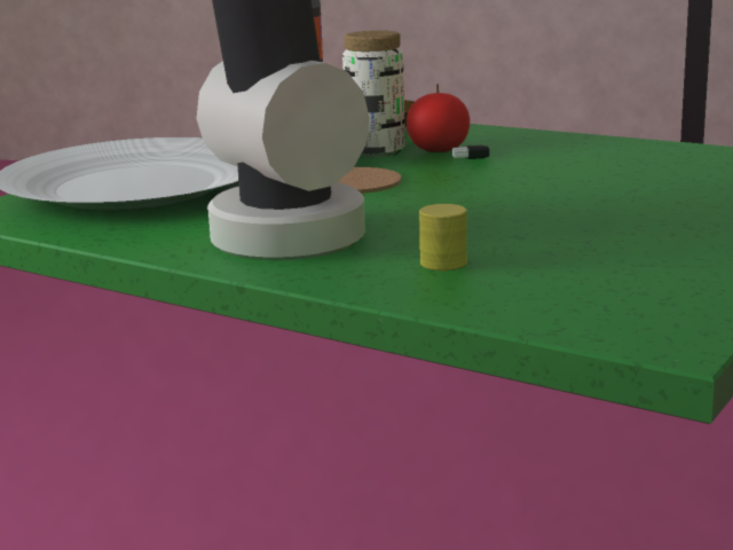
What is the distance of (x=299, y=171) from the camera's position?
0.878 meters

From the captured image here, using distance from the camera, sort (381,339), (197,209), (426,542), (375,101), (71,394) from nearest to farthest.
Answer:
(381,339)
(197,209)
(375,101)
(426,542)
(71,394)

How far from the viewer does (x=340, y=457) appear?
225.3 cm

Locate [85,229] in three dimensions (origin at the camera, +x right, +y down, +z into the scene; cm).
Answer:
(-24.7, -4.0, 99.6)

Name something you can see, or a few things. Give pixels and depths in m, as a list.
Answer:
- plug [471, 151]: 1.190 m
- cylinder [443, 236]: 0.847 m
- plate [119, 174]: 1.170 m
- jar [379, 87]: 1.189 m

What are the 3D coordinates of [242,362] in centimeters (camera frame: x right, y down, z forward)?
(-29.7, 21.0, 272.1)

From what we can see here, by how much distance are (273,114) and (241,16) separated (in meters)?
0.077

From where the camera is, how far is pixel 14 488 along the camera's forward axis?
2.174 metres

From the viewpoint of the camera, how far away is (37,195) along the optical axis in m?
1.072

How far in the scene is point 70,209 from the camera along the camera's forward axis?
1064 mm

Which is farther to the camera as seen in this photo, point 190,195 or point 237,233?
point 190,195

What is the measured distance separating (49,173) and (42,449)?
51.17 inches

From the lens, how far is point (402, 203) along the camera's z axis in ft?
3.416

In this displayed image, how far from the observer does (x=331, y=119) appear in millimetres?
884

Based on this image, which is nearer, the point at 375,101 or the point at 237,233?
the point at 237,233

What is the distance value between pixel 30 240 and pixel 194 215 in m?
0.146

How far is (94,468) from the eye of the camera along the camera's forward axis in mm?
2243

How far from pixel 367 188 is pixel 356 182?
0.025 metres
